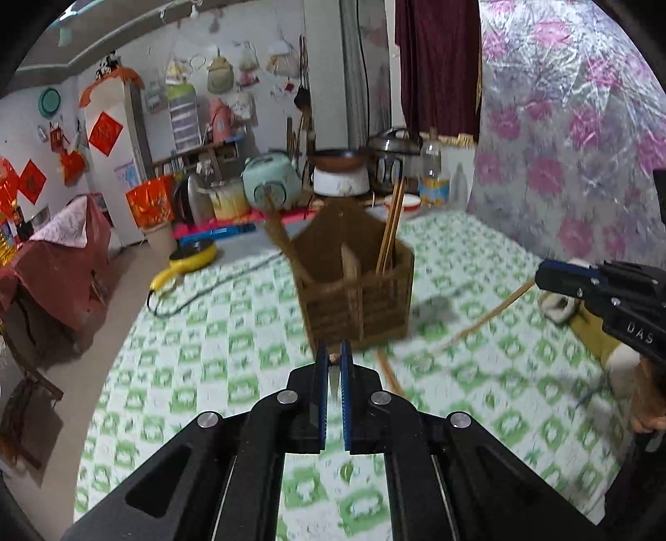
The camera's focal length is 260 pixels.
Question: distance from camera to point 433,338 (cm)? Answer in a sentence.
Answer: From where the picture was taken, point 433,338 is about 34.9 centimeters away.

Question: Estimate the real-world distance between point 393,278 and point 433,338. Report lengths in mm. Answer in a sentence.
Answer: The estimated distance from point 433,338 to point 393,278 is 124 millimeters.

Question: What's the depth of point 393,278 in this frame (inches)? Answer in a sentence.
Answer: The camera is separated from point 393,278 by 11.9 inches.

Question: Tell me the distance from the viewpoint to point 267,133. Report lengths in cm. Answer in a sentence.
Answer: Seen from the camera, point 267,133 lies at a depth of 205.2 centimeters.

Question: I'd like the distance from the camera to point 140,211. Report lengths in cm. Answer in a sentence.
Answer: Seen from the camera, point 140,211 lies at a depth of 150.4 centimeters.

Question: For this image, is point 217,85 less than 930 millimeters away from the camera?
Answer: nope

